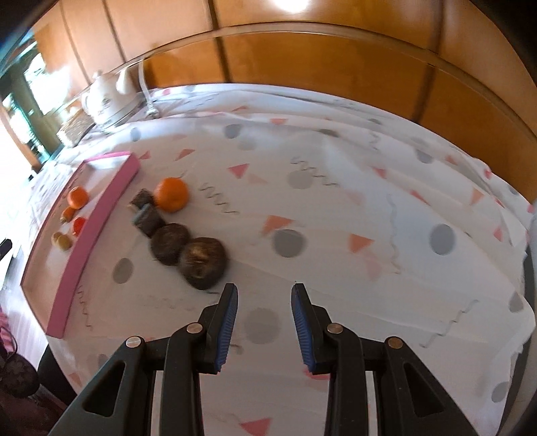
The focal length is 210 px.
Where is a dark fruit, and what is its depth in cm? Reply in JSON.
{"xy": [204, 258], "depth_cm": 17.0}
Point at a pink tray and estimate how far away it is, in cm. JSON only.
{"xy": [109, 171], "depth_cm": 28.7}
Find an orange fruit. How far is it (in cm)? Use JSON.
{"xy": [170, 194], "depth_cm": 20.7}
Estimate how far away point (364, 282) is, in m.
0.169
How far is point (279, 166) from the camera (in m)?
0.249
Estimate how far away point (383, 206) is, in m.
0.195
